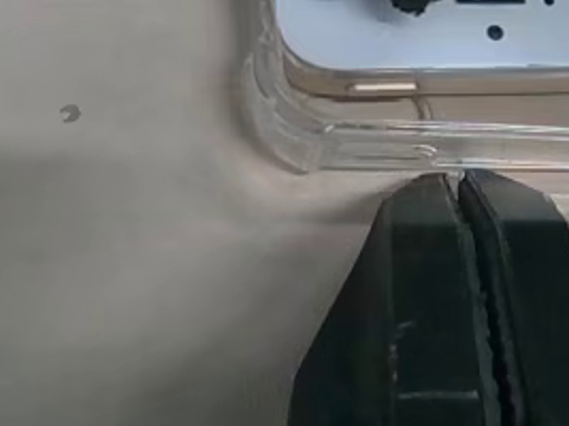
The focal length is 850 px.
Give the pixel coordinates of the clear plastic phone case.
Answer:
[335,133]

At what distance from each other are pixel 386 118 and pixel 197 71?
0.02 meters

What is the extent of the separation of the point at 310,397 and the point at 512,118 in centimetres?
5.2

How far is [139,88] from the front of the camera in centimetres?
10.3

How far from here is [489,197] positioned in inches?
3.55

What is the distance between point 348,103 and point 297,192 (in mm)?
13

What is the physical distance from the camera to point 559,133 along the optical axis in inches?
4.07

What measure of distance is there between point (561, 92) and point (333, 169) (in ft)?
0.10

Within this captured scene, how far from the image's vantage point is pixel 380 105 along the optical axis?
10.3 centimetres

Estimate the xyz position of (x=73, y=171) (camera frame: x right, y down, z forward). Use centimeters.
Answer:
(-2.4, -0.5, 9.9)

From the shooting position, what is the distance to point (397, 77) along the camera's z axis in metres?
0.10

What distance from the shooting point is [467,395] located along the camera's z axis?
0.06 meters

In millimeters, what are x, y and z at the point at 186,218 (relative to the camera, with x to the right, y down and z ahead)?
(-11, 0, 98)

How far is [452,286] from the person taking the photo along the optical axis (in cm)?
7.3

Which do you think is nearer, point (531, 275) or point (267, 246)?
point (531, 275)

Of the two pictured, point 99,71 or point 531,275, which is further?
point 99,71

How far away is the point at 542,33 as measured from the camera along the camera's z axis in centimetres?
10.0
